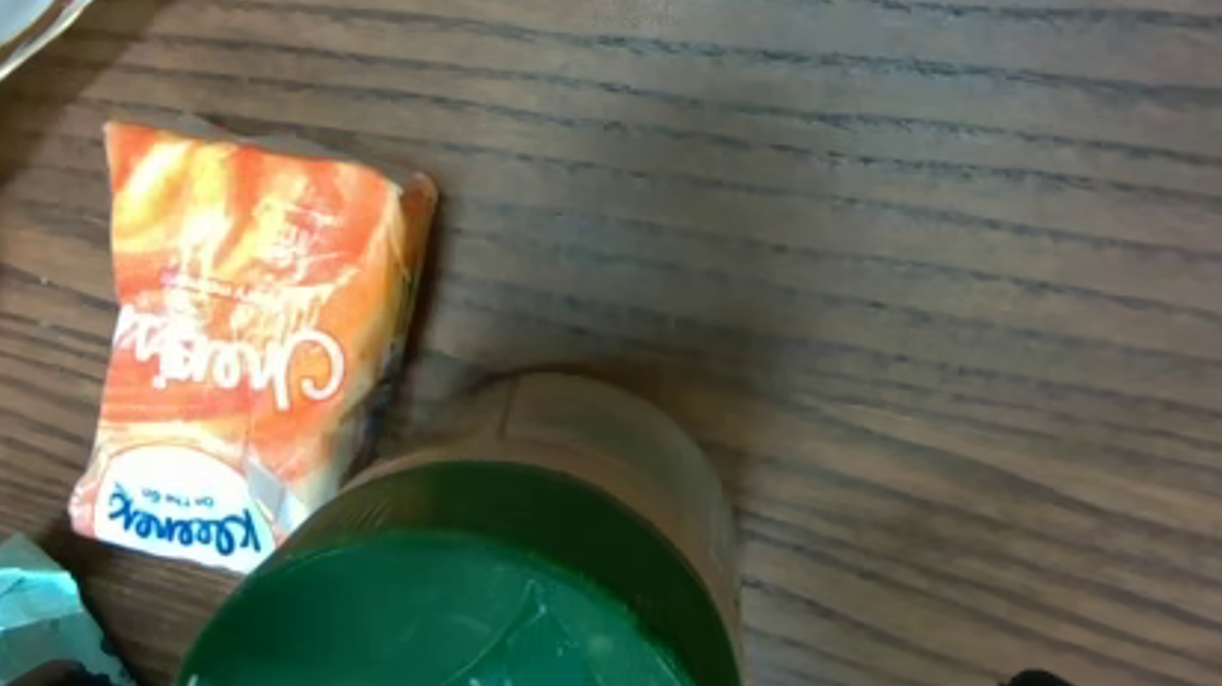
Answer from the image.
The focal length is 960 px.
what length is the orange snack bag about 2.8 inches
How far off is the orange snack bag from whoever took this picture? about 6.0 inches
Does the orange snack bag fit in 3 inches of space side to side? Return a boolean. true
